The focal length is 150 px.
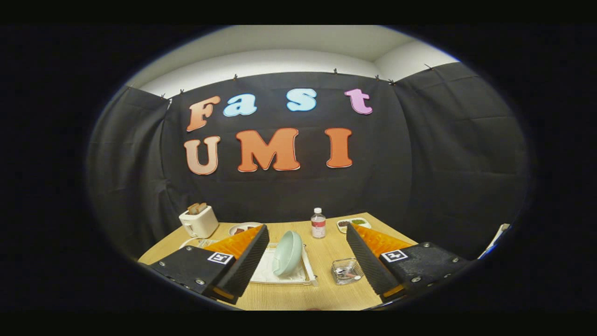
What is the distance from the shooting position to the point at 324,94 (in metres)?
0.749

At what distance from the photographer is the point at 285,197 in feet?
2.704

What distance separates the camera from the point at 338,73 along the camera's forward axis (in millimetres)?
731

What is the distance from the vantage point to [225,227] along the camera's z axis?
0.707 m

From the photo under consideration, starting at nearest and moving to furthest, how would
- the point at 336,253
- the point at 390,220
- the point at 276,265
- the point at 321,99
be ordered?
the point at 276,265 < the point at 336,253 < the point at 321,99 < the point at 390,220

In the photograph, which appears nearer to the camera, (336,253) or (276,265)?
(276,265)

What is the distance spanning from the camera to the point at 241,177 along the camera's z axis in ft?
2.609

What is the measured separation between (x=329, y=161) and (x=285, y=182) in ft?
0.888

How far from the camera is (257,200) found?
2.688 feet

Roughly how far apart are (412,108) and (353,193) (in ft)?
2.425

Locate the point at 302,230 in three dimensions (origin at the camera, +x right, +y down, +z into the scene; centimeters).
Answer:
(0.4, 31.9, 71.0)

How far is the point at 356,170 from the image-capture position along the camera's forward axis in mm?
828

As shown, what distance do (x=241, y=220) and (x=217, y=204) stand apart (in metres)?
0.190

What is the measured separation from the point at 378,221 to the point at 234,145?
918mm

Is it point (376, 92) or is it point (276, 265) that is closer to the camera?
point (276, 265)

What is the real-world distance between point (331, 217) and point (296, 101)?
785 mm

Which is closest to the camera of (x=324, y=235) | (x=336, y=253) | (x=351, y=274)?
(x=351, y=274)

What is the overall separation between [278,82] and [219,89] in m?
0.379

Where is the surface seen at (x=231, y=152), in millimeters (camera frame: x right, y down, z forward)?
(-391, -134, 771)

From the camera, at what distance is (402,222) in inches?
34.76

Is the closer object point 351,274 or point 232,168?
point 351,274

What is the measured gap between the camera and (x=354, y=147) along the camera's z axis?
80.6cm

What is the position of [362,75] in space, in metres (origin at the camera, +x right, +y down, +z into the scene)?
(0.415, -0.779, 0.783)
